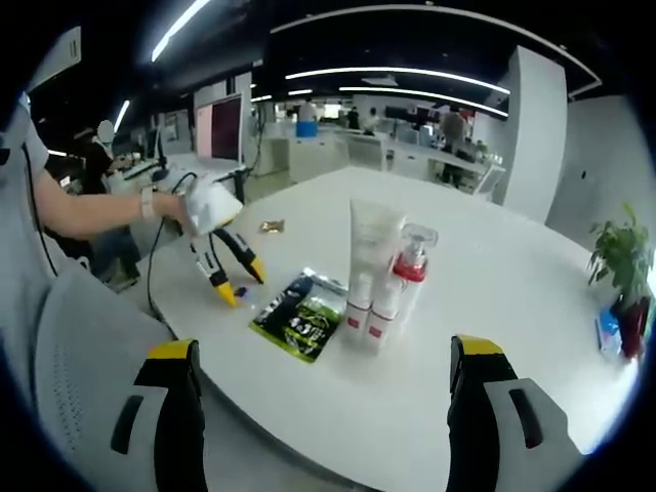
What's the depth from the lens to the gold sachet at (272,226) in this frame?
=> about 564 millimetres
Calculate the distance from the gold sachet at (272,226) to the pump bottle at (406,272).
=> about 423 millimetres
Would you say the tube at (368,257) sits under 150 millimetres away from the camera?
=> no
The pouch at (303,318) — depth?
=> about 314 millimetres
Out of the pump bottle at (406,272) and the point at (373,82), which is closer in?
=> the pump bottle at (406,272)
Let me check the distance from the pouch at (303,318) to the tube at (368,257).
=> about 146 millimetres
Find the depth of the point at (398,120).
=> about 3928 millimetres
